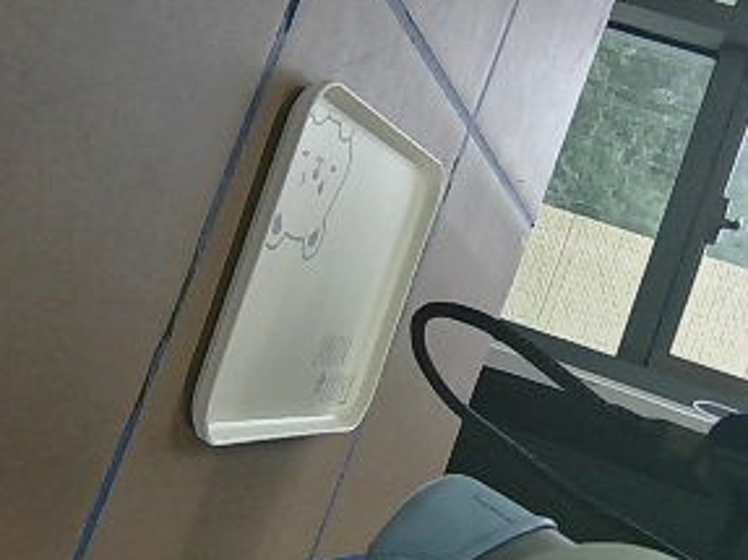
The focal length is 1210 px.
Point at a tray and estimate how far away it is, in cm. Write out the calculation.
Position in the image: (350, 199)
Opposite edges: (268, 438), (378, 115)
Size in the image = sqrt((378 - 268)^2 + (438 - 115)^2) = 341 px
Physical size: about 22.5 cm
Distance = focal length * physical size / size in the image = 1210 * 22.5 / 341 = 79.8 cm
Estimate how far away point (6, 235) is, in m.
0.467
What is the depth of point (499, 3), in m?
0.995
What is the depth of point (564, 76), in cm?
132.2
